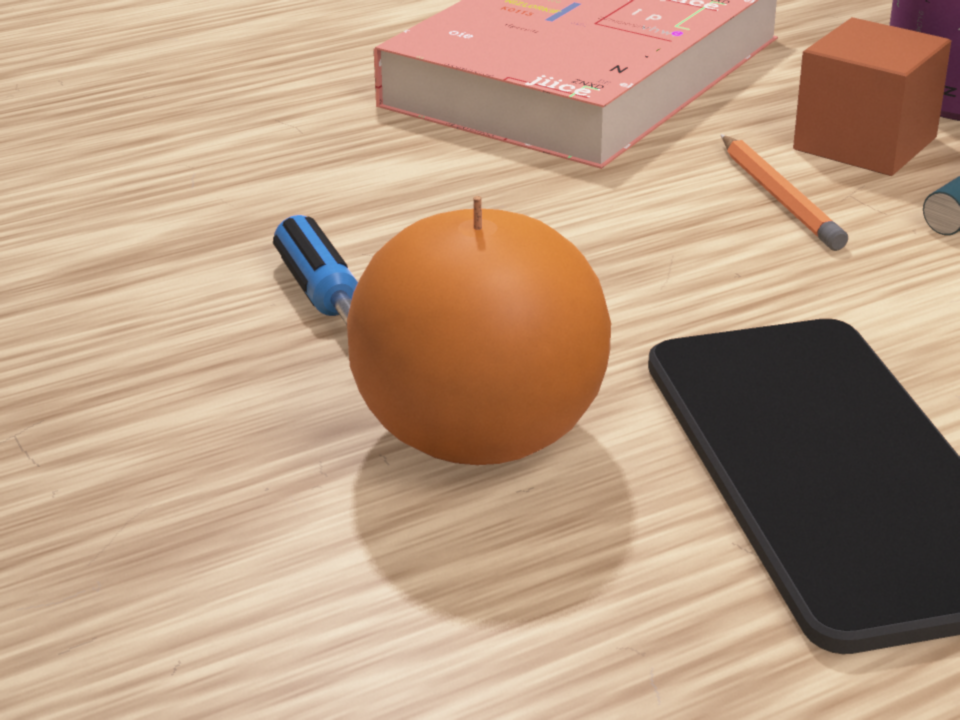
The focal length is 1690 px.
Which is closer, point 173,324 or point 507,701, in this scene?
point 507,701

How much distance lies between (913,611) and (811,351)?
133 mm

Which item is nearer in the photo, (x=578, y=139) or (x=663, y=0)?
(x=578, y=139)

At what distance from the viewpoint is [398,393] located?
50.0 cm

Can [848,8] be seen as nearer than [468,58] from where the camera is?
No

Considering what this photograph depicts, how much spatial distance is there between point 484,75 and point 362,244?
112 mm

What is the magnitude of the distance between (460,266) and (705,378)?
0.110 meters

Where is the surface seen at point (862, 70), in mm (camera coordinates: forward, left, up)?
(689, -156, 118)

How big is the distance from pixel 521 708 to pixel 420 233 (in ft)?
0.488

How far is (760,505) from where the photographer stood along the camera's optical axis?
50.2 centimetres

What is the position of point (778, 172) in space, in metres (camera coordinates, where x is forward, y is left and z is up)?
(0.689, -0.122, 0.076)

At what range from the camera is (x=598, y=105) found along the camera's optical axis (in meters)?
0.698

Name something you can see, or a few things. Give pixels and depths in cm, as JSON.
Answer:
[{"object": "phone", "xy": [826, 477], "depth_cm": 51.4}, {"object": "cube", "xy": [871, 95], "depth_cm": 69.1}]

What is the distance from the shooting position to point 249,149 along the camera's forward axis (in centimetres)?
73.1

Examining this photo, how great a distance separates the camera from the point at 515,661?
0.458 meters

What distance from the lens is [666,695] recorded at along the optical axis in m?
0.447

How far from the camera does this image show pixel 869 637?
0.456 m

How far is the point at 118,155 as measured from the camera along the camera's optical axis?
727 mm
